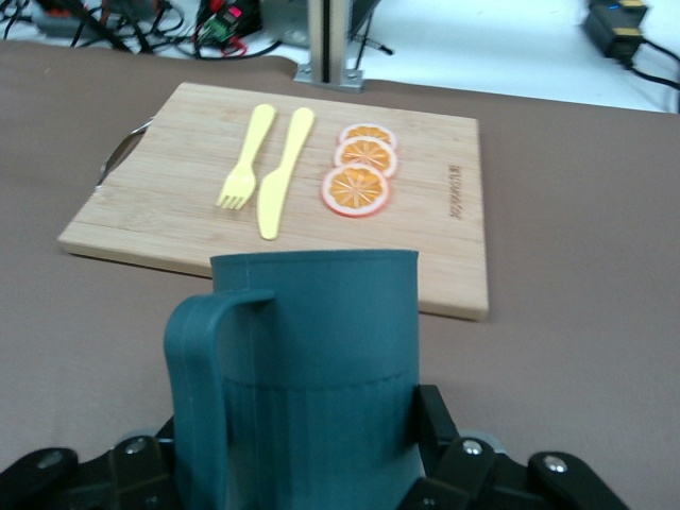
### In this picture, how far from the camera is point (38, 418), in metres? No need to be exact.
0.25m

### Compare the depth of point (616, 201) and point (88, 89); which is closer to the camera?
Point (616, 201)

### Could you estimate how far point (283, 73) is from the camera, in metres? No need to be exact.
0.50m

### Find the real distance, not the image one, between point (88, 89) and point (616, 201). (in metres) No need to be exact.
0.58m

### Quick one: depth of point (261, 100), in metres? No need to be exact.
0.44m

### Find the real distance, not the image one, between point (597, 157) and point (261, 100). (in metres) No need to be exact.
0.36m

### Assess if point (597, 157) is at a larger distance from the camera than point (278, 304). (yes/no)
Yes

